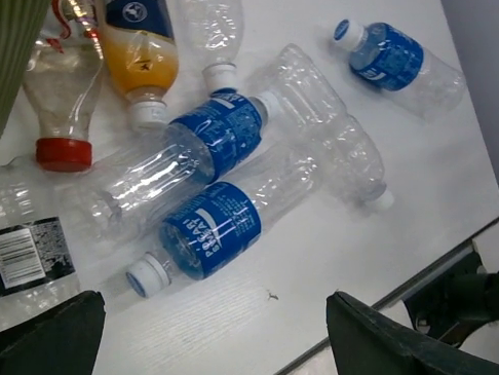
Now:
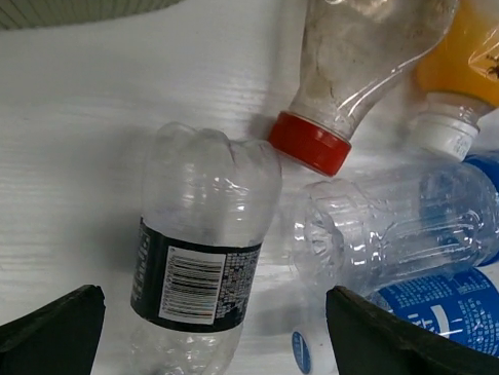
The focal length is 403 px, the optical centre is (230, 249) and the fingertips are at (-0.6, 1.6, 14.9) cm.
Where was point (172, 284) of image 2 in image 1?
[3, 262]
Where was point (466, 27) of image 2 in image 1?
[115, 52]
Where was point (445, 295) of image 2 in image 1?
[202, 202]
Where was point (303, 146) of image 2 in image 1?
[58, 153]
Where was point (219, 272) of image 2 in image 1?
[30, 240]
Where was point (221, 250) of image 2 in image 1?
[23, 226]
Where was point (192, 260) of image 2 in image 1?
[7, 240]
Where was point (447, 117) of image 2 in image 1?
[140, 102]
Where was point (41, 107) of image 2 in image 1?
out of view
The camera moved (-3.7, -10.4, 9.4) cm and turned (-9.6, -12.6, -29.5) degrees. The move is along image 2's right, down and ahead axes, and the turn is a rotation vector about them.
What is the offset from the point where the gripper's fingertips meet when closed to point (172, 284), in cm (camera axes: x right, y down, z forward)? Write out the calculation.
Match in image 1: (3, 262)
Lens distortion: small
With the camera's turn undone = (3, 262) rotated by (9.6, 12.6, 29.5) degrees = (138, 113)
Disparity in y = 113 - 284 = -171 px
Pixels from centre = 113 - 249 = -136 px
Depth = (focal length × move down - pixels from centre × move ahead) / disparity = (403 × (-10.4) - (-136) × 9.4) / (-171) = (-4191.2 - (-1278.4)) / (-171) = -2912.8 / (-171) = 17.0 cm
Right of the camera = (x - centre x) × depth / focal length = (172 - 230) × 17.0 / 403 = -2.4 cm
Down from the camera = (y - centre y) × depth / focal length = (284 - 249) × 17.0 / 403 = 1.5 cm
Offset = (right, down, depth) - fingertips = (-2.4, 1.5, 17.0) - (-0.6, 1.6, 14.9) = (-1.8, -0.1, 2.1) cm
Between the fingers? maybe
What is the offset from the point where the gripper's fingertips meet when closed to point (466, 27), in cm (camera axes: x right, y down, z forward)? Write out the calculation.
Match in image 1: (115, 52)
Lens distortion: small
With the camera's turn undone = (115, 52) rotated by (9.6, 12.6, 29.5) degrees = (335, -47)
Disparity in x = 335 - 466 = -131 px
Pixels from centre = 335 - 230 = 105 px
Depth = (focal length × move right - pixels from centre × move ahead) / disparity = (403 × (-3.7) - 105 × 9.4) / (-131) = (-1491.1 - 987) / (-131) = -2478.1 / (-131) = 18.9 cm
Right of the camera ≈ 11.2 cm
Down from the camera ≈ -10.6 cm
Offset = (right, down, depth) - fingertips = (11.2, -10.6, 18.9) - (-0.6, 1.6, 14.9) = (11.8, -12.2, 4.0) cm
Between the fingers? no
